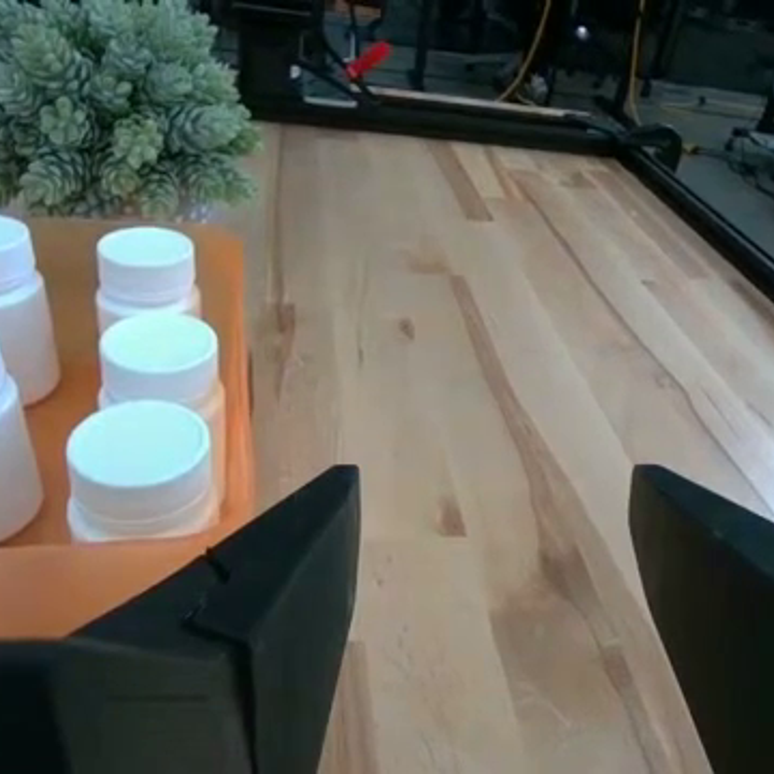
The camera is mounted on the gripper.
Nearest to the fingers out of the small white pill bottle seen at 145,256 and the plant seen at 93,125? The small white pill bottle
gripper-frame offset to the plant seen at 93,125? Left: 16.9 cm, then up: 5.5 cm, then forward: 23.8 cm
